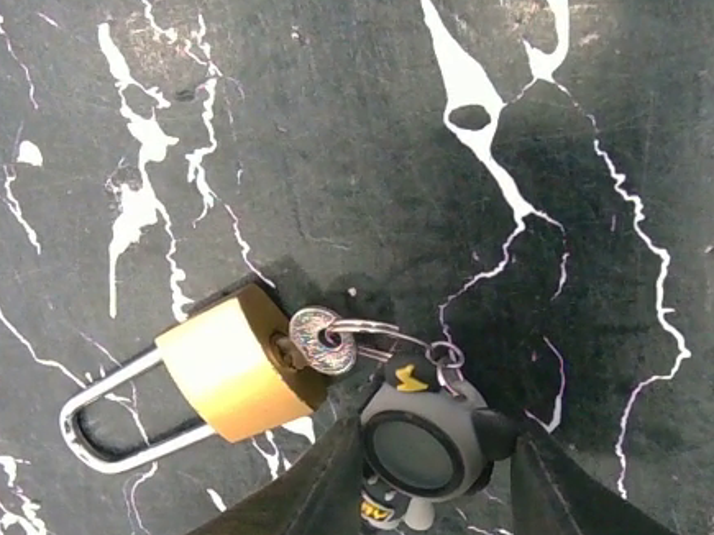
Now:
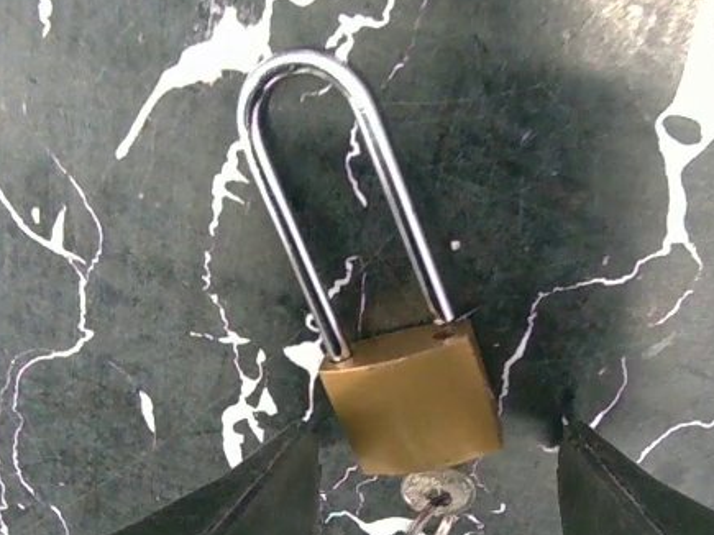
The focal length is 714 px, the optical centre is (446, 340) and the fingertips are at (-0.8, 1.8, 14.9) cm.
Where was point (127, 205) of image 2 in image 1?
[133, 349]
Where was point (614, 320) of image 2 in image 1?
[516, 306]
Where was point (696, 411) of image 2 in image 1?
[648, 365]
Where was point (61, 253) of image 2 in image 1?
[115, 399]
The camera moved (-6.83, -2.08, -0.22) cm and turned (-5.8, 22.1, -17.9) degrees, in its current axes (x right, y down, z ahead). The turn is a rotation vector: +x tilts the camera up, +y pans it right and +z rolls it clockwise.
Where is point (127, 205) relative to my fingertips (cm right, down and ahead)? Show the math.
In image 1: (133, 349)
Lens distortion: small
With the camera's turn undone = (133, 349) rotated by (5.8, -22.1, 17.9) degrees = (-258, 87)
Parallax in x = -258 - 127 = -385 px
Pixels from centre = -258 - 446 = -704 px
Depth = (focal length · move right - pixels from centre · move ahead) / parallax = (714 · (-6.83) - (-704) · (-0.22)) / (-385) = (-4876.62 - 154.88) / (-385) = -5031.5 / (-385) = 13.1 cm
Right of the camera = (x - centre x) · depth / focal length = (127 - 446) · 13.1 / 714 = -5.9 cm
Down from the camera = (y - centre y) · depth / focal length = (205 - 340) · 13.1 / 714 = -2.5 cm
From the fingertips = (right, down, depth) - fingertips = (-5.9, -2.5, 13.1) - (-0.8, 1.8, 14.9) = (-5.1, -4.3, -1.8) cm
Would the fingertips close on that exact spot? no
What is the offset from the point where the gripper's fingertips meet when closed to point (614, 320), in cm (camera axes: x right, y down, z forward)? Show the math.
In image 1: (516, 306)
Lens distortion: small
With the camera's turn undone = (516, 306) rotated by (5.8, -22.1, 17.9) degrees = (258, 211)
Parallax in x = 258 - 614 = -356 px
Pixels from centre = 258 - 446 = -188 px
Depth = (focal length · move right - pixels from centre · move ahead) / parallax = (714 · (-6.83) - (-188) · (-0.22)) / (-356) = (-4876.62 - 41.36) / (-356) = -4917.98 / (-356) = 13.8 cm
Right of the camera = (x - centre x) · depth / focal length = (614 - 446) · 13.8 / 714 = 3.2 cm
Down from the camera = (y - centre y) · depth / focal length = (320 - 340) · 13.8 / 714 = -0.4 cm
From the fingertips = (right, down, depth) - fingertips = (3.2, -0.4, 13.8) - (-0.8, 1.8, 14.9) = (4.0, -2.2, -1.1) cm
Would the fingertips close on that exact spot? no
